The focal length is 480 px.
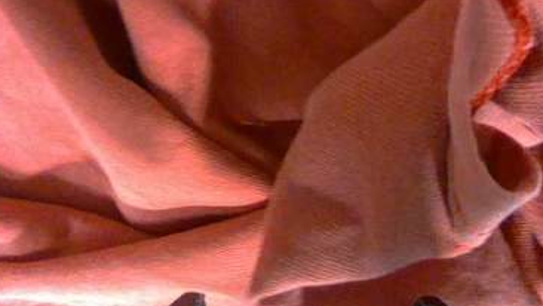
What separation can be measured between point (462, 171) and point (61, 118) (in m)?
0.11

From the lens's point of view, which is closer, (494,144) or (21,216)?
(494,144)

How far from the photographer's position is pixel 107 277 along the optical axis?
137mm

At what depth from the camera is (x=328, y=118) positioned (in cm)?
9.2

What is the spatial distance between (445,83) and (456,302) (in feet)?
0.18

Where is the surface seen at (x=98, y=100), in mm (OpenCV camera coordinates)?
(-39, -12, 111)

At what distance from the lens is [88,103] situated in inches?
4.38

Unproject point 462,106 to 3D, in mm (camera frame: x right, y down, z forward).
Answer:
(32, -8, 79)

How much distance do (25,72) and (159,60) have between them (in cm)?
4.7

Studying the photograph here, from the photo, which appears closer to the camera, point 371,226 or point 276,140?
point 371,226

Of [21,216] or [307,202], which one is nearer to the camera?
[307,202]

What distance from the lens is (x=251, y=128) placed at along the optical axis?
4.90 inches

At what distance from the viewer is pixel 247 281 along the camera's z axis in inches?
4.98

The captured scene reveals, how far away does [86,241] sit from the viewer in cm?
14.5

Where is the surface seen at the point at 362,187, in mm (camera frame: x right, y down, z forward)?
(17, 7, 90)

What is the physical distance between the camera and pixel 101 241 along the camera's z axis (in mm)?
144

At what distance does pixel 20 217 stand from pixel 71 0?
7.1 cm

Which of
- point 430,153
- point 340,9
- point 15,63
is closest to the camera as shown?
point 430,153

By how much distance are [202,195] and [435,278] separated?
60mm

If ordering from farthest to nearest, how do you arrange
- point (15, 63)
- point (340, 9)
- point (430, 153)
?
point (15, 63) > point (340, 9) > point (430, 153)

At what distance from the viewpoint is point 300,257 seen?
0.10 meters

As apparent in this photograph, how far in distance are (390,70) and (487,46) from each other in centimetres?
1.7

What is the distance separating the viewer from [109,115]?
0.11 m
